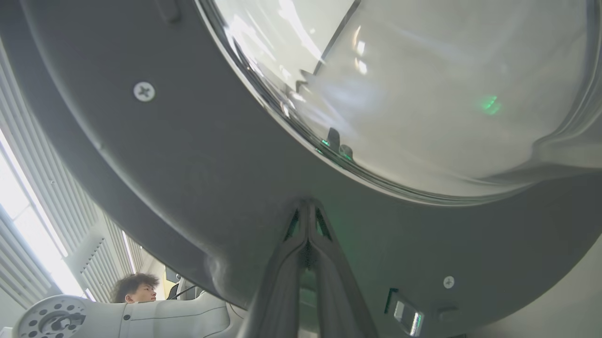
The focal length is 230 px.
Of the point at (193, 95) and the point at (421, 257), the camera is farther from the point at (421, 257).
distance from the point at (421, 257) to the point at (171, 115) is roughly 13cm
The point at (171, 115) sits 8cm from the camera.
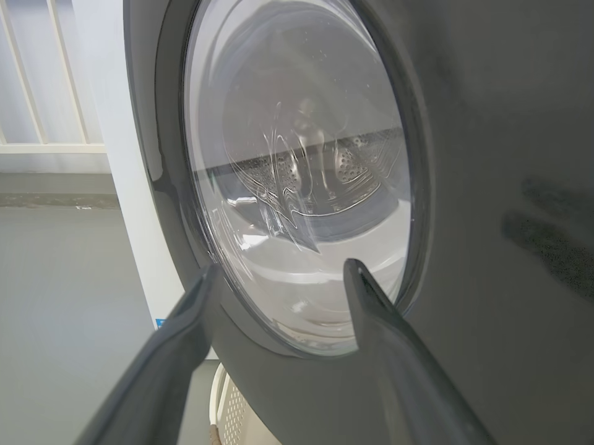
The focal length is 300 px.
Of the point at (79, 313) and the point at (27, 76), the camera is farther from the point at (27, 76).
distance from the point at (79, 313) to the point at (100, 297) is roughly 6cm
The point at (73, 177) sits 126cm from the camera.
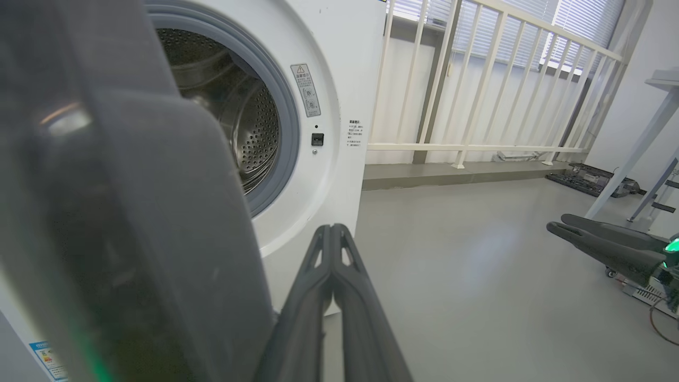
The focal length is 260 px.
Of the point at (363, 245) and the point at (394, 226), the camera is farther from the point at (394, 226).
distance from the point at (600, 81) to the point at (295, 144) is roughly 223cm
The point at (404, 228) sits 107cm from the camera.
